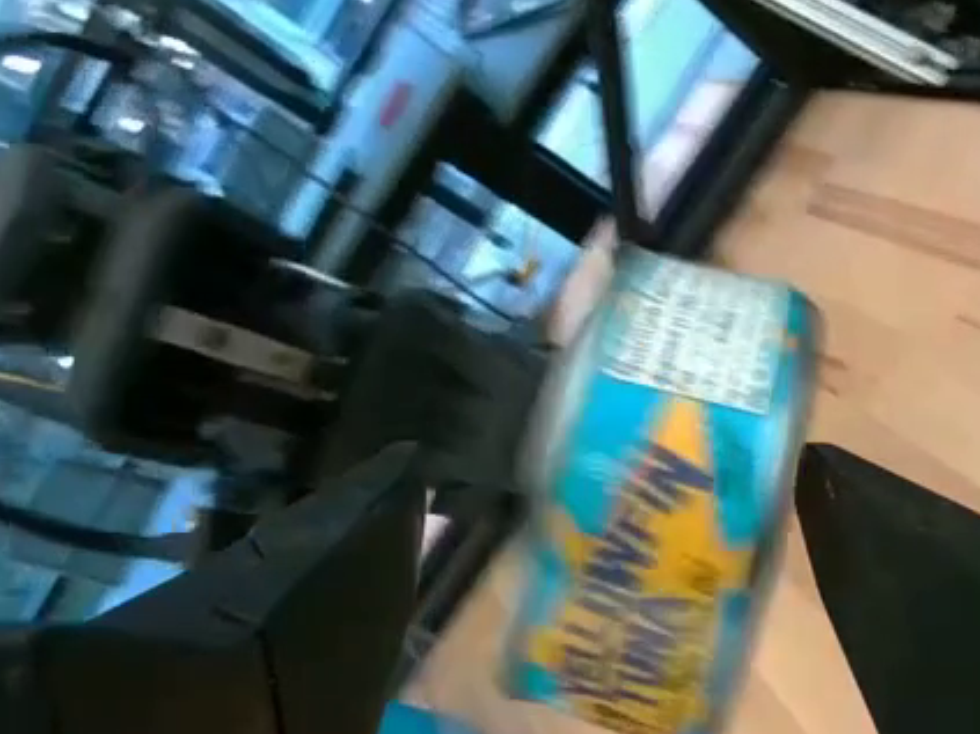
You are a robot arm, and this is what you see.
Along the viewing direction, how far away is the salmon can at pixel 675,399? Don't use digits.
Ten centimetres
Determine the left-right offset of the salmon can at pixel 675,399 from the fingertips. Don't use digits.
One centimetre right
